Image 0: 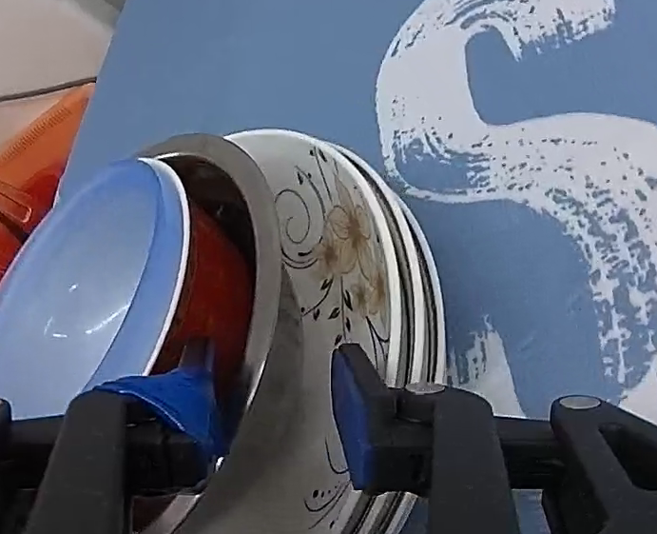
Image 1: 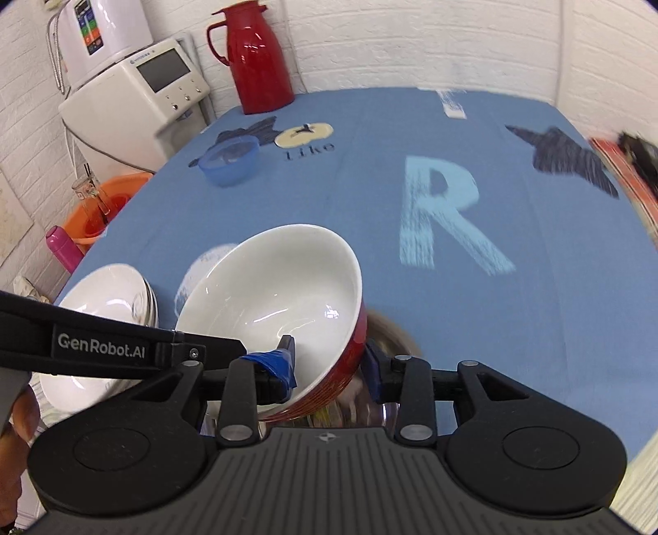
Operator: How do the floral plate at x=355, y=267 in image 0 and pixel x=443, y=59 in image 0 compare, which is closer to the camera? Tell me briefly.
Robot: It's the floral plate at x=355, y=267 in image 0.
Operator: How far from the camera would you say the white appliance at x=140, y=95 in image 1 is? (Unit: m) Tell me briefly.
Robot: It's about 0.552 m away.
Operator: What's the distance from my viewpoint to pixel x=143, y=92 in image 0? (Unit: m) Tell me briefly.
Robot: Approximately 0.454 m.
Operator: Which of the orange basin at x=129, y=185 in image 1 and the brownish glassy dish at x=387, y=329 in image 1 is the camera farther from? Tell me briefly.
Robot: It's the orange basin.
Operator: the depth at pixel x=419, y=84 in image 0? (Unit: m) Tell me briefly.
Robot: Around 0.266 m.
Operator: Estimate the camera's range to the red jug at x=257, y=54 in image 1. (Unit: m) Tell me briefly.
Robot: That's 0.573 m.
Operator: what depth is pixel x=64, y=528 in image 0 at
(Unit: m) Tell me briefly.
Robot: Roughly 0.063 m.
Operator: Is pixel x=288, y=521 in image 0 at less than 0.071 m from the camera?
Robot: No
